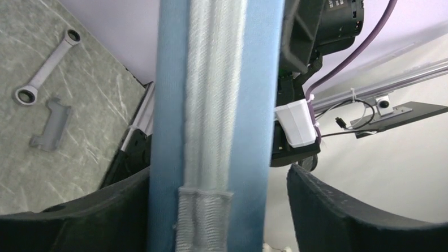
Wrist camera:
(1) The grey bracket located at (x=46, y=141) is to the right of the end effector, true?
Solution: no
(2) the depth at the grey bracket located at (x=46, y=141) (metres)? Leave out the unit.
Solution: 0.437
